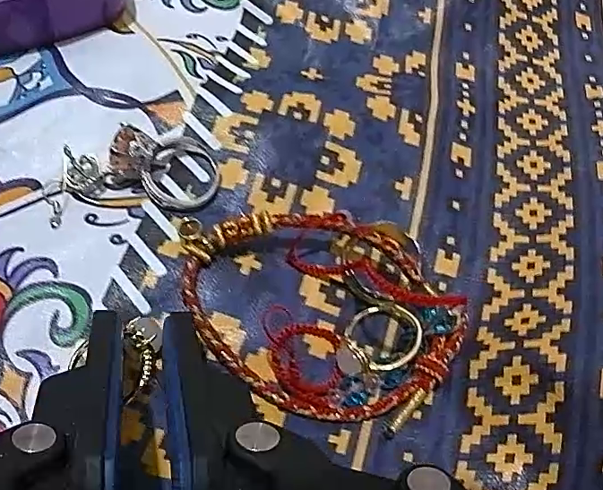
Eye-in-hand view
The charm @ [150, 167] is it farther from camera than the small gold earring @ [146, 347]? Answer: yes
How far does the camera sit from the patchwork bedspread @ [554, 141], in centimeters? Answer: Somewhere near 16.3 cm.
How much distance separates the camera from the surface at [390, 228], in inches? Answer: Somewhere near 5.9 in.
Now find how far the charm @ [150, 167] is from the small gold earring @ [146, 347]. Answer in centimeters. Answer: Best guess: 5.1 cm.
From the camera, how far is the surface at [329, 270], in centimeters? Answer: About 14.1 cm.
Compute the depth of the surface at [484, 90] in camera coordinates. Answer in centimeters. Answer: 17.5 cm from the camera.
